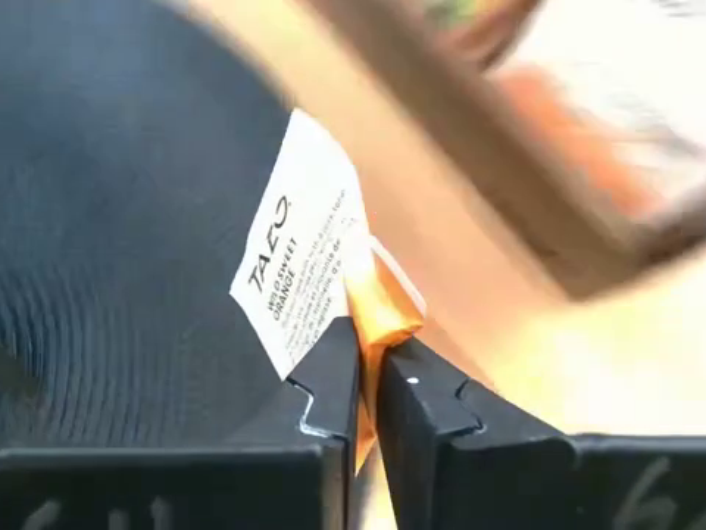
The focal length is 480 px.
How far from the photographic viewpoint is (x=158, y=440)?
165 mm

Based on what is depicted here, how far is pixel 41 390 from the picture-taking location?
0.565 feet

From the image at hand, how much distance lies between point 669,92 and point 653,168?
0.098ft

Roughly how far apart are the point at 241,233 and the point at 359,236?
0.272 ft

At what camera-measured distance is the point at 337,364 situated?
0.080 meters

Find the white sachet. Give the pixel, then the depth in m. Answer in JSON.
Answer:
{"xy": [305, 258], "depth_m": 0.127}

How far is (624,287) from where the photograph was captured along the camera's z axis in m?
0.165

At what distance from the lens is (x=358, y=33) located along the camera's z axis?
190 millimetres

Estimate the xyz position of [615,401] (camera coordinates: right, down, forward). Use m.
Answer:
(0.084, 0.044, 0.158)

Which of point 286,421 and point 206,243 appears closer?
point 286,421

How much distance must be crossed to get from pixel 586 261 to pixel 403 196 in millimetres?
65

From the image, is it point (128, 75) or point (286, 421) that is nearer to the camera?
point (286, 421)

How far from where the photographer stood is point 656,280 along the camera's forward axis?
6.48 inches

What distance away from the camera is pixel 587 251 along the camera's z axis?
0.165 metres

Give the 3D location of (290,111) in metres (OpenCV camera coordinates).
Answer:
(-0.025, -0.060, 0.187)

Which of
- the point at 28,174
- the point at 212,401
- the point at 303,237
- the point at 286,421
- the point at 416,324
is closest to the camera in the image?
the point at 286,421

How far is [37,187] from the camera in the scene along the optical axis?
190 millimetres

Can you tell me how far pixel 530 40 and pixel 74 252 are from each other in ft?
0.636
